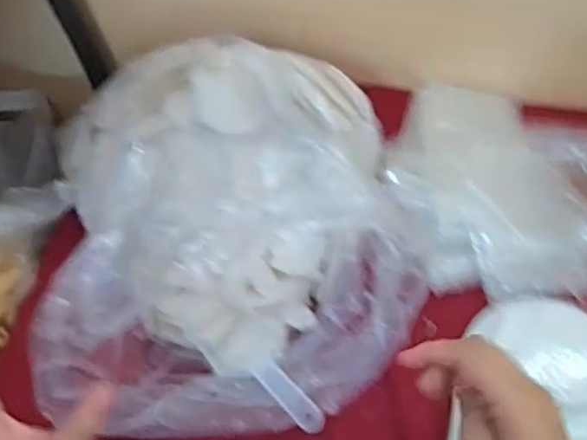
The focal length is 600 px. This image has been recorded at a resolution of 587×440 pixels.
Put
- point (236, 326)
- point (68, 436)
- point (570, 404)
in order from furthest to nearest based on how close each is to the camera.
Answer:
1. point (236, 326)
2. point (570, 404)
3. point (68, 436)

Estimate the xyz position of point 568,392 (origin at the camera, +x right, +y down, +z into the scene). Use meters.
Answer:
(0.209, 0.131, 0.457)

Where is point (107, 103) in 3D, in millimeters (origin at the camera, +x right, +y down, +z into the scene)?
(-167, -105, 547)

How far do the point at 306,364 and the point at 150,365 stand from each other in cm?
12.5

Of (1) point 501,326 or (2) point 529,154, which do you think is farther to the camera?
(2) point 529,154

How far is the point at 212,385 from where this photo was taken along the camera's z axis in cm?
47.8

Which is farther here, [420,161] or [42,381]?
[420,161]

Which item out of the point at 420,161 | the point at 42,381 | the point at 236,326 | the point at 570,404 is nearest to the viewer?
the point at 42,381

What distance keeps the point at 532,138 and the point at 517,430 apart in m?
0.391

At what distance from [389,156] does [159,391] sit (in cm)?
31.6

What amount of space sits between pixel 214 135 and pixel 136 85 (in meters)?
0.084

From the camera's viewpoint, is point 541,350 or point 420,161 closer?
point 541,350

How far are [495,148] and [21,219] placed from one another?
458 millimetres

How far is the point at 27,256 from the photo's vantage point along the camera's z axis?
54.9 cm

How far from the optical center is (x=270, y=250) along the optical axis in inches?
20.58

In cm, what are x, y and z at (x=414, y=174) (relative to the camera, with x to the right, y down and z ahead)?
(11.8, -4.5, 59.0)

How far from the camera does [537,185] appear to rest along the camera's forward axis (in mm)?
584

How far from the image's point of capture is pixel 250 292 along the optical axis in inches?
20.56

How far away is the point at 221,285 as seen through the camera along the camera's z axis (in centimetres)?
52.2

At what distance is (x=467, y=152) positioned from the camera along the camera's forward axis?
596 millimetres

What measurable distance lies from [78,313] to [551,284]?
39.3cm

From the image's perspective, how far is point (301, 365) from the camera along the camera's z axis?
497 millimetres

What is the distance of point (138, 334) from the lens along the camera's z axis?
1.582 ft
